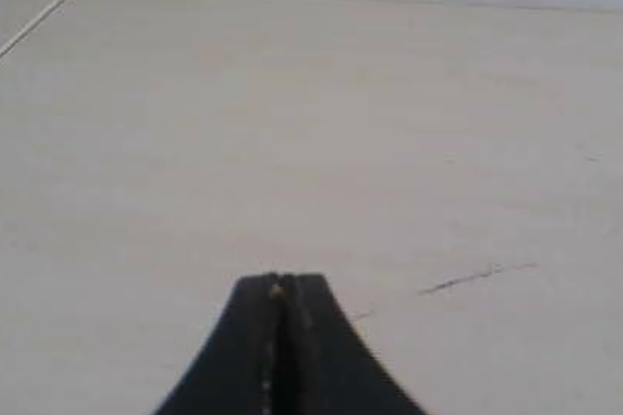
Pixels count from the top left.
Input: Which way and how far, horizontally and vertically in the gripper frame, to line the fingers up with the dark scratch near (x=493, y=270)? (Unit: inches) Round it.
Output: 5 in right, then 5 in down
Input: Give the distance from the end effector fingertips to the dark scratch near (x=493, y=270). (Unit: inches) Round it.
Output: 12 in
